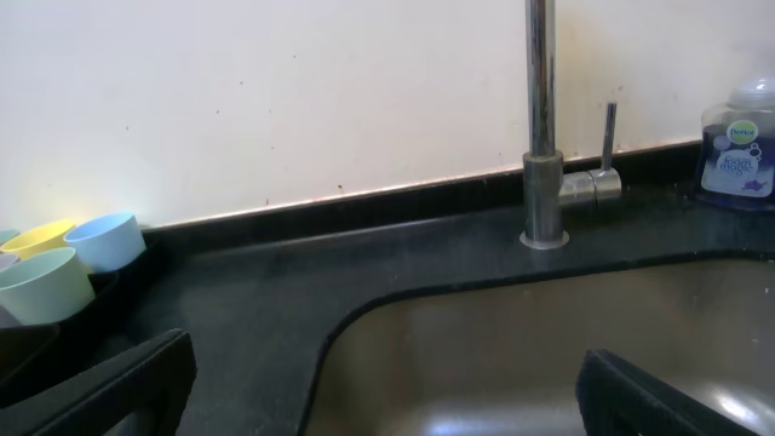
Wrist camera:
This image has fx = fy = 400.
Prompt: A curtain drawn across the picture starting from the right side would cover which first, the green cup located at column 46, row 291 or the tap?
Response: the tap

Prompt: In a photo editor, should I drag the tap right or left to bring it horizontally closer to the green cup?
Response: left

